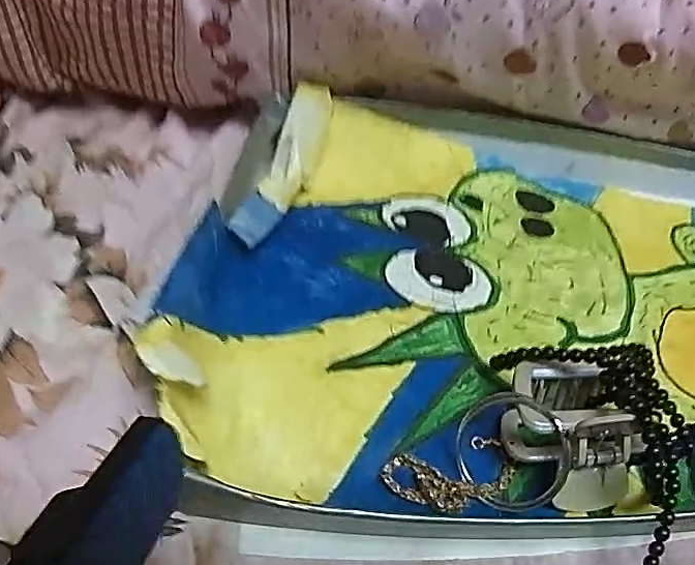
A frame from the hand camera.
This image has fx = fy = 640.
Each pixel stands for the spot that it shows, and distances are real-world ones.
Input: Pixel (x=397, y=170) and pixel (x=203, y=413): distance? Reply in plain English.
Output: Around 19.8 centimetres, point to point.
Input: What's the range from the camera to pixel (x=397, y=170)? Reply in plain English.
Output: Its depth is about 36.6 centimetres.
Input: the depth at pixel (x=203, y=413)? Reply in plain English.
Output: Estimated at 22.5 centimetres.
